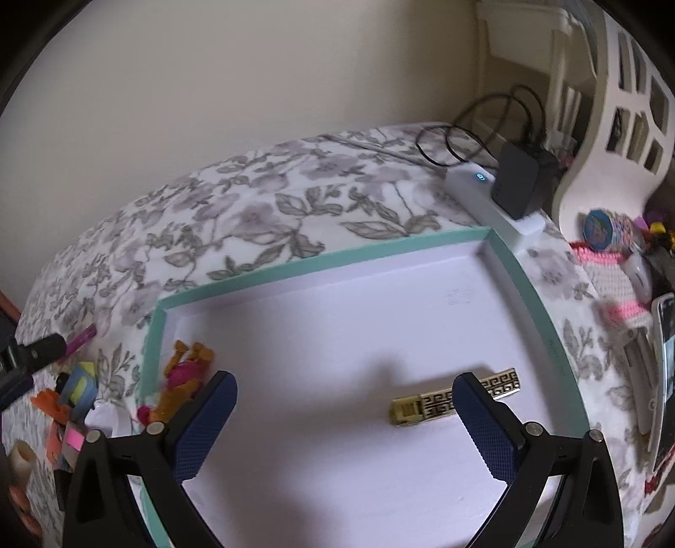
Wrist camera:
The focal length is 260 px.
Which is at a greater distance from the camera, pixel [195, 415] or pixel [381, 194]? Pixel [381, 194].
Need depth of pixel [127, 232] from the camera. 32.4 cm.
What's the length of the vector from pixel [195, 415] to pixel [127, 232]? 43.6 cm.
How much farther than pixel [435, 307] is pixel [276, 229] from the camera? 6.9 cm.
